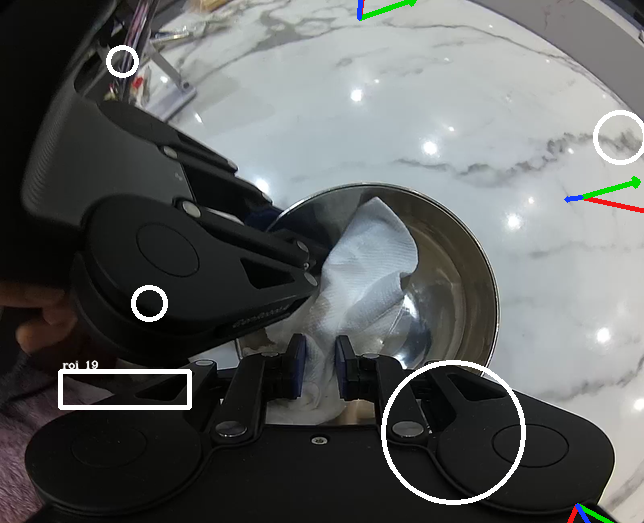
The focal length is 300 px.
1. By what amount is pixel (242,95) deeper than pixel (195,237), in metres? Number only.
0.198
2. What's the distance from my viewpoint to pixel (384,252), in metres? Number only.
0.136
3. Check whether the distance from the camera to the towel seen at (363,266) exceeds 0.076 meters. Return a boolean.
true
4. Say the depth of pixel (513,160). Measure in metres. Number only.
0.197
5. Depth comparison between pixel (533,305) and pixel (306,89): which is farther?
pixel (306,89)
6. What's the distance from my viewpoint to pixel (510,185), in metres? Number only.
0.193
